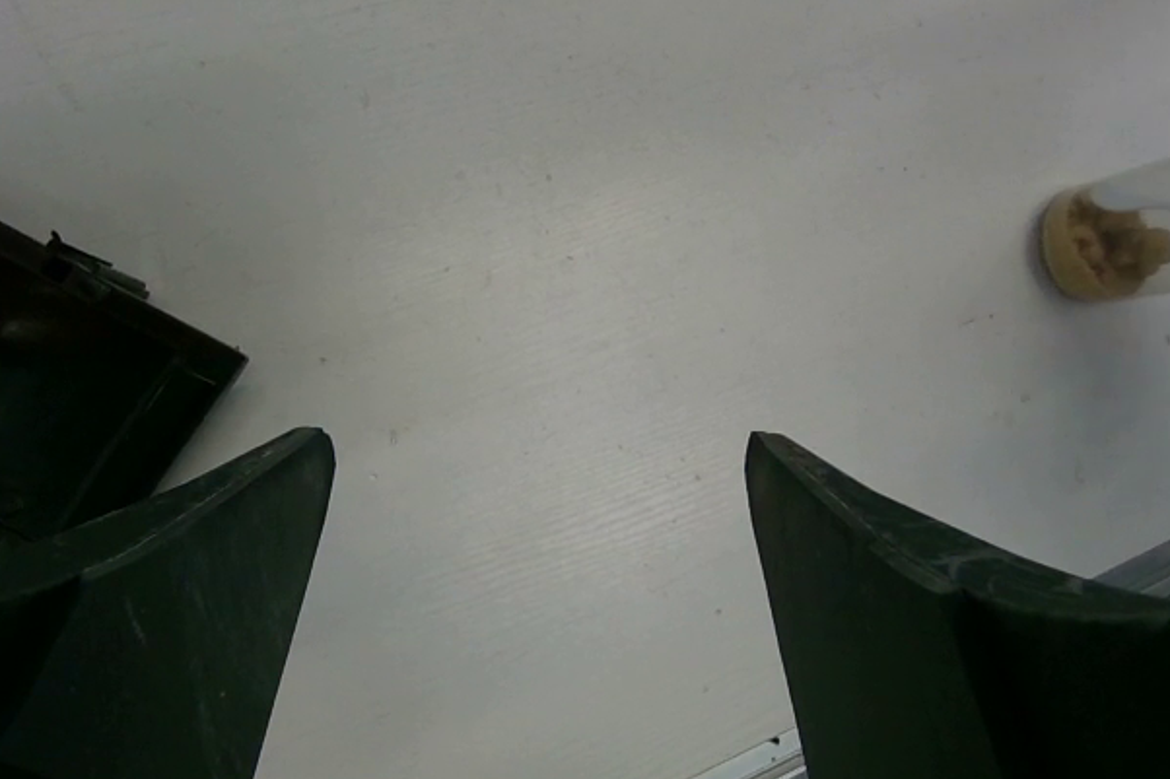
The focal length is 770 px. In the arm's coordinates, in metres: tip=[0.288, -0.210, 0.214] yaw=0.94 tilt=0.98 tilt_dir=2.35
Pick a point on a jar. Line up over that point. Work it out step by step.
Jar: at (1118, 237)
Spot straight below the gripper: (450, 432)
Error right in the picture ≈ 0.324 m
Error up in the picture ≈ 0.097 m
Picture right, in the arm's axes = (cos(yaw), sin(yaw)) = (cos(0.94), sin(0.94)) = (0.590, 0.808)
Picture up, in the arm's axes = (-sin(yaw), cos(yaw)) = (-0.808, 0.590)
Move = error right * picture right + error up * picture up = 0.324 * (0.590, 0.808) + 0.097 * (-0.808, 0.590) = (0.113, 0.319) m
New position = tip + move = (0.288, -0.210) + (0.113, 0.319) = (0.401, 0.109) m
Distance to move = sqrt(0.113^2 + 0.319^2) = 0.338 m
Already lined up (within 0.02 m)? 0.338 >= 0.02, so no
